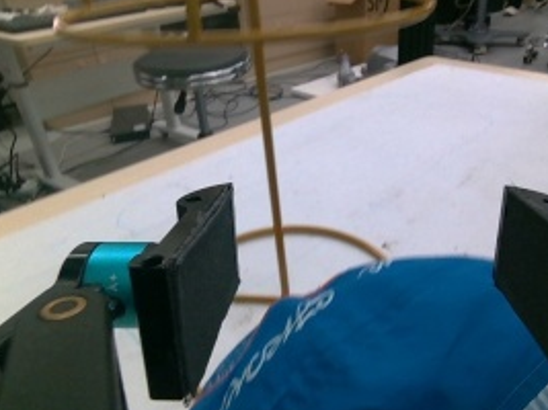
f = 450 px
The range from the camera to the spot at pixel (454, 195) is 37.9 centimetres.
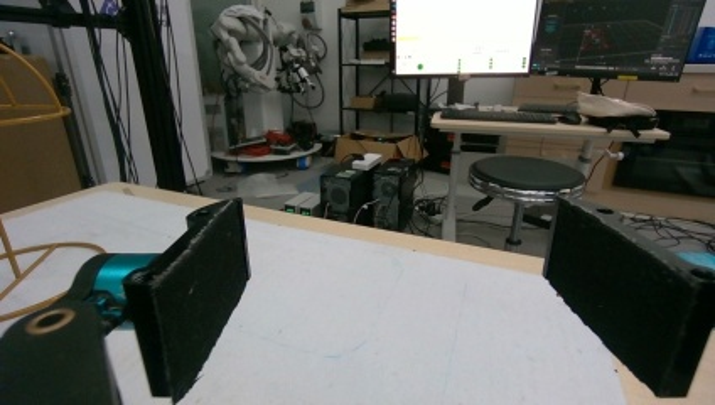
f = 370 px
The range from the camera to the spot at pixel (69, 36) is 169.2 centimetres.
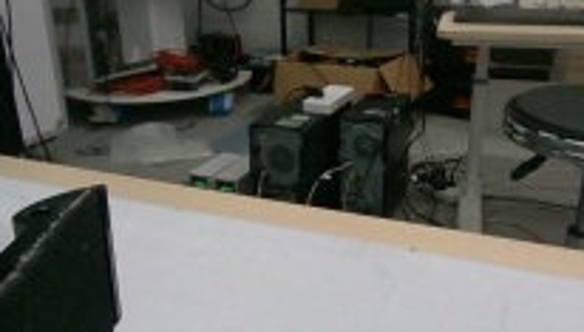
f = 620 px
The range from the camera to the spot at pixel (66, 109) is 305.8 centimetres.
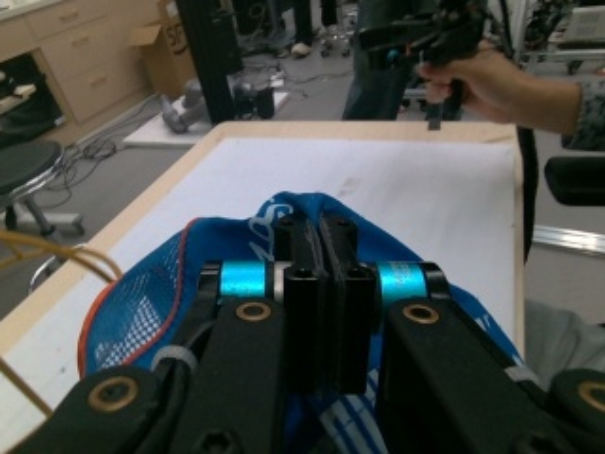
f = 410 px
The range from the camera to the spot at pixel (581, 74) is 232.6 centimetres.
